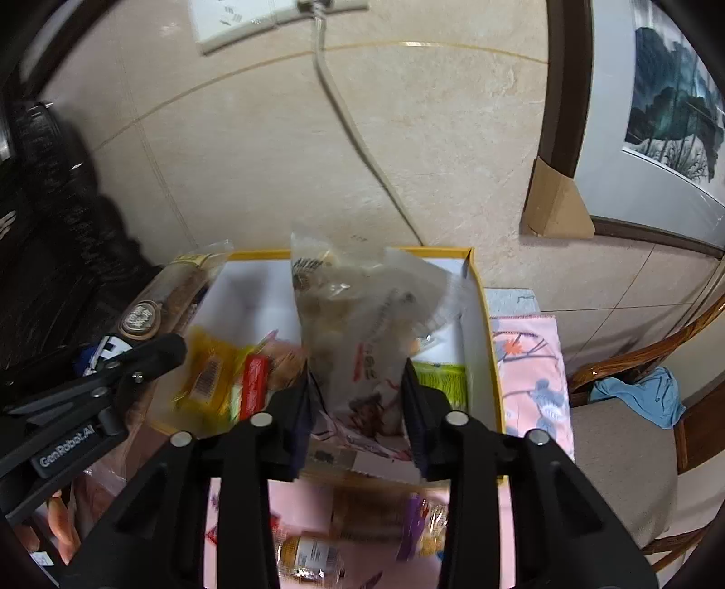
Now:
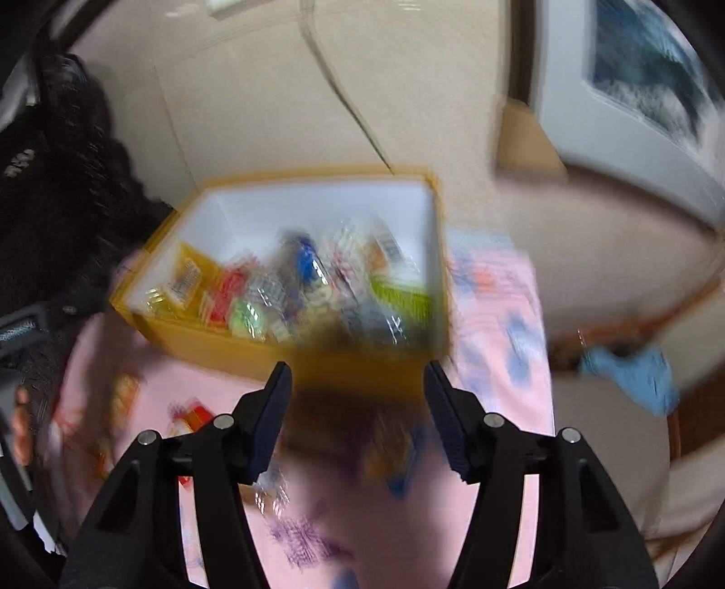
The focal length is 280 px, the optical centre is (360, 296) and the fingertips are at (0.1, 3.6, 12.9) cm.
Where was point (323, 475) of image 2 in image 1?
[378, 554]
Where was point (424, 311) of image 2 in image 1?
[460, 390]
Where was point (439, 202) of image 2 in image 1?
[480, 283]
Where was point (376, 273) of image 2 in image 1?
[415, 358]
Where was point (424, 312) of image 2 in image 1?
[460, 391]
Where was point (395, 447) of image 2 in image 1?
[442, 525]
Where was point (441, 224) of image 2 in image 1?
[484, 310]
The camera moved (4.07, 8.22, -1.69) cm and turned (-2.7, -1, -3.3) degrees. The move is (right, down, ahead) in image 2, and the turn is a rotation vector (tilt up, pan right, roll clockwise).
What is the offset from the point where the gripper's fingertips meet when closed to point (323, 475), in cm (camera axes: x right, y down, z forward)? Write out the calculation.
Same point in image 1: (378, 554)
Lens distortion: too large to triangulate
Estimated depth ≈ 21.6 cm
Right of the camera ≈ -3.4 cm
Down from the camera ≈ 16.4 cm
Offset = (right, down, depth) - fingertips = (-3.4, 16.4, 21.6) - (0.1, 3.6, 12.9) = (-3.5, 12.8, 8.7) cm
Between the fingers? no
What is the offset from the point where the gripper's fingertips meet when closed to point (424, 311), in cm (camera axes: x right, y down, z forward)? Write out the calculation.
Same point in image 1: (460, 390)
Lens distortion: too large to triangulate
Estimated depth ≈ 30.4 cm
Right of the camera ≈ 7.1 cm
Down from the camera ≈ 1.6 cm
Offset = (right, down, depth) - fingertips = (7.1, 1.6, 30.4) - (0.1, 3.6, 12.9) = (7.0, -2.0, 17.5) cm
Between the fingers? no
